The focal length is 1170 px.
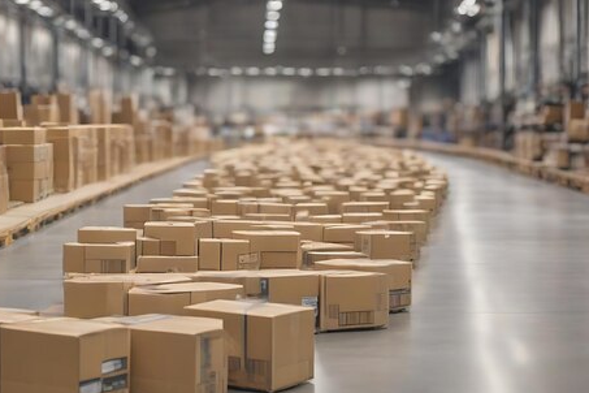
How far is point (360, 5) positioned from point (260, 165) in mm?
26126

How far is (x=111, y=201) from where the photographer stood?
52.0 ft

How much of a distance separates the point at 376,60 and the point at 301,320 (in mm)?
37617

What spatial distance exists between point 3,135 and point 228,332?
812 centimetres

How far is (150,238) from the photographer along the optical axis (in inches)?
305

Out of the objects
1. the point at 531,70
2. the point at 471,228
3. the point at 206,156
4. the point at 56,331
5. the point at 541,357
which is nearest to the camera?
the point at 56,331

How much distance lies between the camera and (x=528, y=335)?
609 cm

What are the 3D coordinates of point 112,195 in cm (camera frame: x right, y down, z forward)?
(-264, -1, 1687)

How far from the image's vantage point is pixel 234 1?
41.2 metres

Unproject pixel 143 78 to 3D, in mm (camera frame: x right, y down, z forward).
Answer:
(-5402, -4215, 41671)

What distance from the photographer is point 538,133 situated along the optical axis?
2400cm

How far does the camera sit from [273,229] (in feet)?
26.1

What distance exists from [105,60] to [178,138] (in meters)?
7.87

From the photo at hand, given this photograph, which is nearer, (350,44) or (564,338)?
(564,338)

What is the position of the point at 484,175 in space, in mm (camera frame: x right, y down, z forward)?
(3856, -436, 23811)

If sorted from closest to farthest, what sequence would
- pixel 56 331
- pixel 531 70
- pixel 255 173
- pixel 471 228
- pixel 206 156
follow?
pixel 56 331
pixel 471 228
pixel 255 173
pixel 531 70
pixel 206 156

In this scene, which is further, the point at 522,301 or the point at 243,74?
the point at 243,74

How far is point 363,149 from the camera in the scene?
26035 millimetres

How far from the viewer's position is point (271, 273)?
619cm

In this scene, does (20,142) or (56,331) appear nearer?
(56,331)

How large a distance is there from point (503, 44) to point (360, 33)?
1287 centimetres

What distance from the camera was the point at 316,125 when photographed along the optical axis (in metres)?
42.1

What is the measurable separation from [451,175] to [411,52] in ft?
61.6
